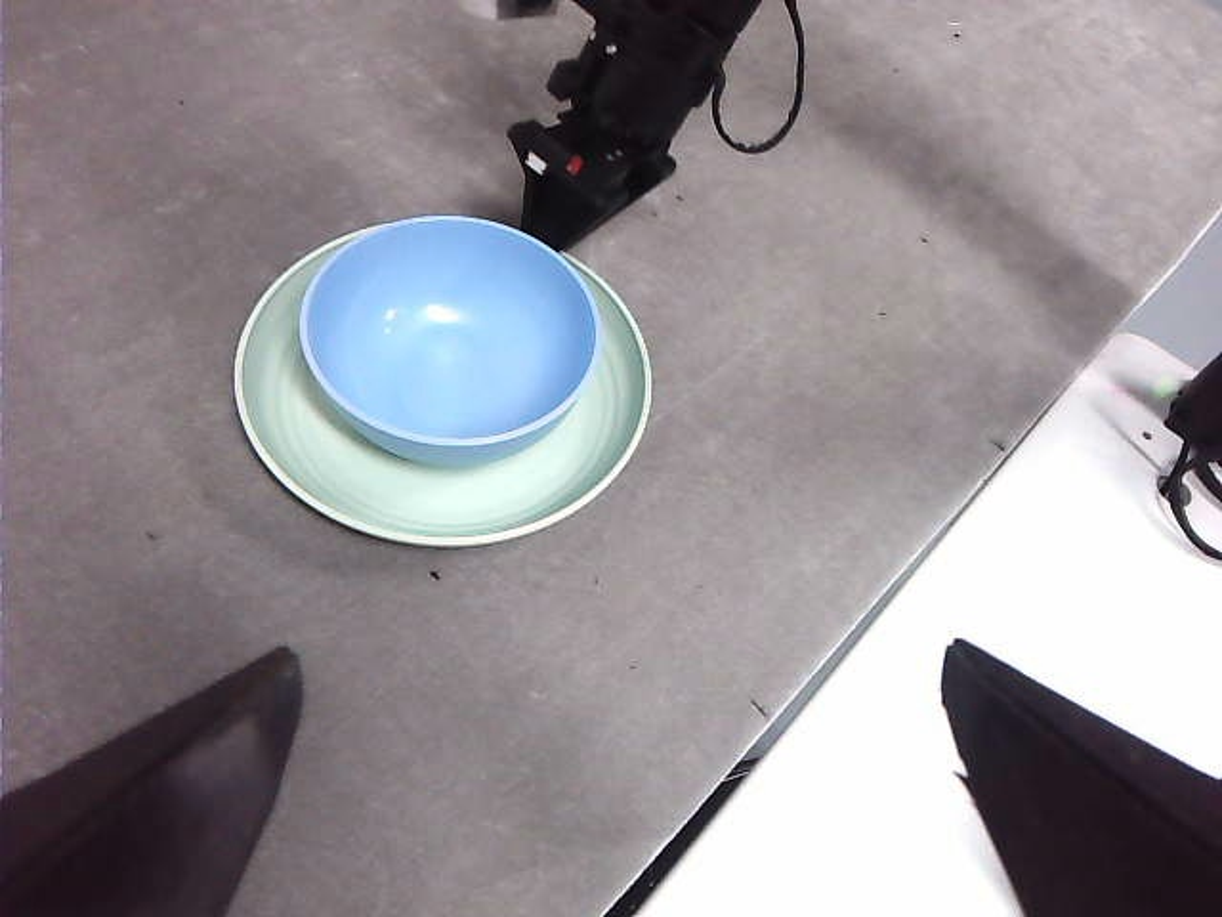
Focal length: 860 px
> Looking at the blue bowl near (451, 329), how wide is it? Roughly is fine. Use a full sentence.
The true width of the blue bowl near (451, 329) is 135 millimetres.
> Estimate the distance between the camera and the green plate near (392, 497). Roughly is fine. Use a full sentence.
The camera is separated from the green plate near (392, 497) by 406 millimetres.
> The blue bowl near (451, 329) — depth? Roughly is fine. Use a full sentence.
The blue bowl near (451, 329) is at a depth of 458 millimetres.
